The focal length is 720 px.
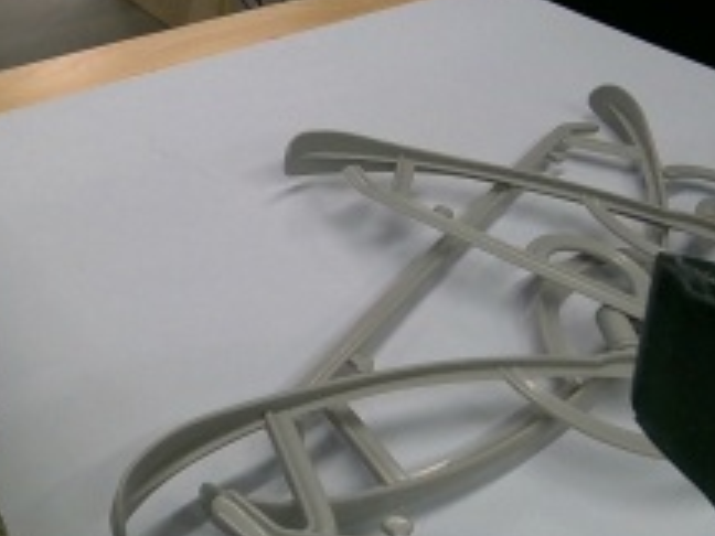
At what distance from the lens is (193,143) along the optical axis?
0.435 metres

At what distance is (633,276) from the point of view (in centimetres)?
37.9

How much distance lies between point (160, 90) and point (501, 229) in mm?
244

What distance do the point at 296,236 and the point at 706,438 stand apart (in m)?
0.307

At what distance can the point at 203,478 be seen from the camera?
10.49 inches

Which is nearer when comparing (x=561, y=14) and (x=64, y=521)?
(x=64, y=521)

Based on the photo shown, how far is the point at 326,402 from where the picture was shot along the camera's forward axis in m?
0.281

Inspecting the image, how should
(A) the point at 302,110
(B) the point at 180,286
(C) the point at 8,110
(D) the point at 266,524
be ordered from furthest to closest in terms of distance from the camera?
(A) the point at 302,110 → (C) the point at 8,110 → (B) the point at 180,286 → (D) the point at 266,524

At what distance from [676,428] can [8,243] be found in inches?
13.01

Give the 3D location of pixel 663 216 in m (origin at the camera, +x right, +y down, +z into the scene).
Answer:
(0.161, -0.028, 0.415)

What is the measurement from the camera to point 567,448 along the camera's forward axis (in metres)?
0.310

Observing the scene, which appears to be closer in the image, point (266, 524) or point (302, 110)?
point (266, 524)

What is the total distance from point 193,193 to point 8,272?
114 mm

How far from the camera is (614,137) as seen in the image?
20.21 inches

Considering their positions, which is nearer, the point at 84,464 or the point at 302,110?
the point at 84,464

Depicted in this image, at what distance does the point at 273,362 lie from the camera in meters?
0.316

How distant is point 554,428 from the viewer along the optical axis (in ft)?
1.025

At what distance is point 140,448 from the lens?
0.889ft

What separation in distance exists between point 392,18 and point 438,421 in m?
0.424

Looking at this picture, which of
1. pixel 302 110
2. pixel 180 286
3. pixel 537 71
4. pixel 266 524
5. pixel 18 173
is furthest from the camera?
pixel 537 71

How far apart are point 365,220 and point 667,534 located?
0.201 m

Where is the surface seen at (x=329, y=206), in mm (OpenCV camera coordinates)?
(-17, -35, 408)

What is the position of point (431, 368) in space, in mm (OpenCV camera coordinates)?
(28, 40, 296)
